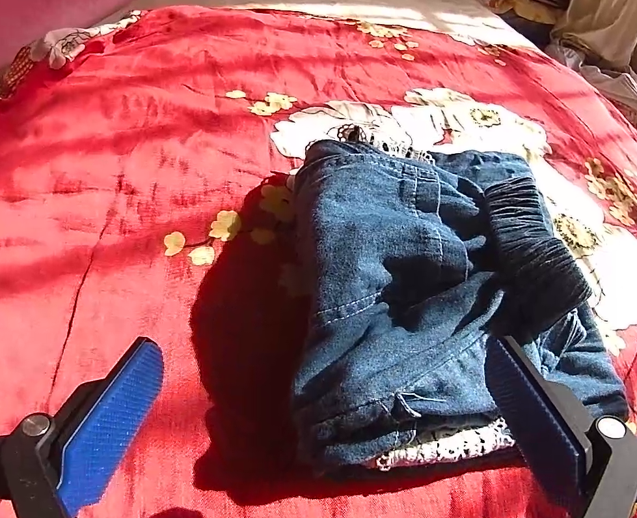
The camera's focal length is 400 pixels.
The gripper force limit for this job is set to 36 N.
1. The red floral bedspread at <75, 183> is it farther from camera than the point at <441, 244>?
yes
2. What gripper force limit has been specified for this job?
36 N
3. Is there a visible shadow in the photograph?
Yes, a dark shadow is visible.
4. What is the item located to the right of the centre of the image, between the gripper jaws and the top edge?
A folded blue denim garment
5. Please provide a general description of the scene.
A folded blue denim garment lies on a red fabric surface decorated with white and yellow flowers. Bright light falls across the scene, casting a dark shadow to the left of the garment. Two gripper jaws with blue pads extend into view from the lower corners.
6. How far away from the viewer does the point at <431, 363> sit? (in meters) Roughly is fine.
0.15 m
